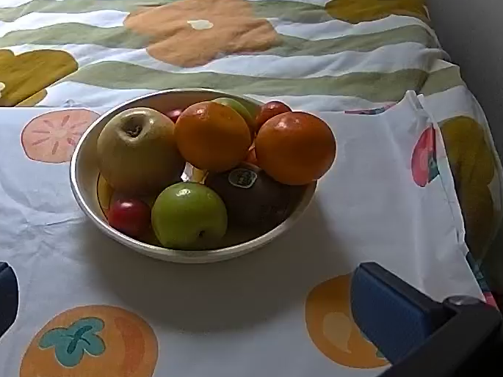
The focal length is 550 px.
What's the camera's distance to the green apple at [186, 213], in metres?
0.377 metres
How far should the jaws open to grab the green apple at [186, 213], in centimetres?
5.3 centimetres
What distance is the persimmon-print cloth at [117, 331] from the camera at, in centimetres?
35.8 centimetres
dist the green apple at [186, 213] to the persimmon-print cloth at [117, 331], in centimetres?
9.6 centimetres
